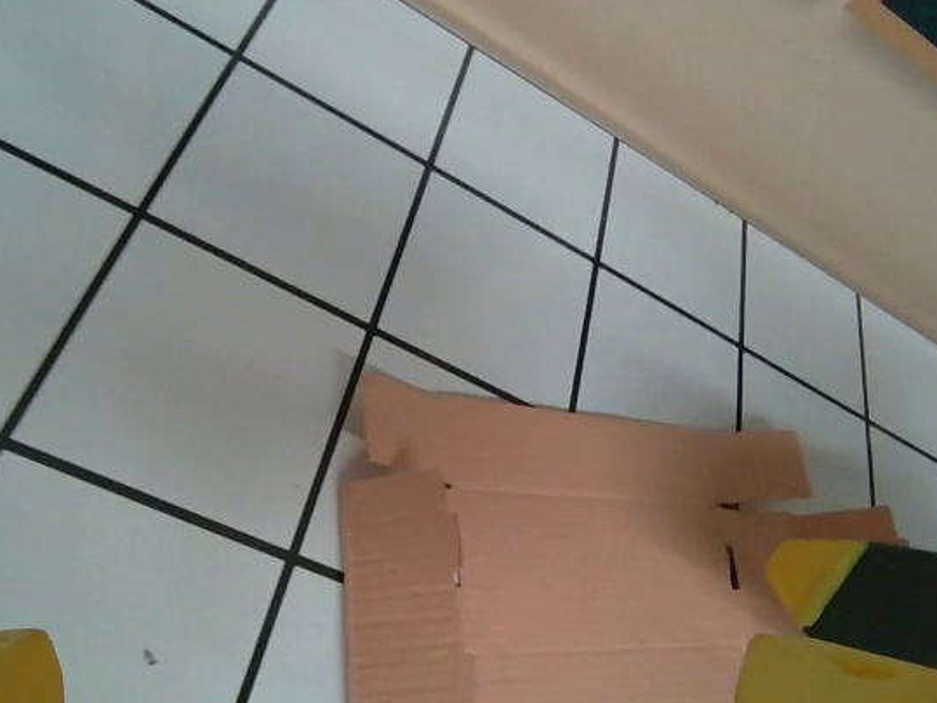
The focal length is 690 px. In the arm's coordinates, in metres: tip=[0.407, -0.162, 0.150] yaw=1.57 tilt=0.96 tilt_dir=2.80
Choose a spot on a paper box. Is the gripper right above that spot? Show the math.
Paper box: pixel (550, 622)
Spot straight below the gripper: (199, 695)
Gap right in the picture: about 0.131 m
Gap up in the picture: about 0.029 m
Picture right, in the arm's axes = (cos(yaw), sin(yaw)) = (cos(1.57), sin(1.57)) = (0.001, 1.000)
Picture up, in the arm's axes = (-sin(yaw), cos(yaw)) = (-1.000, 0.001)
Move = gap right * picture right + gap up * picture up = 0.131 * (0.001, 1.000) + 0.029 * (-1.000, 0.001) = (-0.029, 0.131) m
Target = tip + move = (0.407, -0.162) + (-0.029, 0.131) = (0.378, -0.031) m
Length of the move = sqrt((-0.029)^2 + 0.131^2) = 0.134 m
Lined up (within 0.02 m)? 0.134 >= 0.02, so no
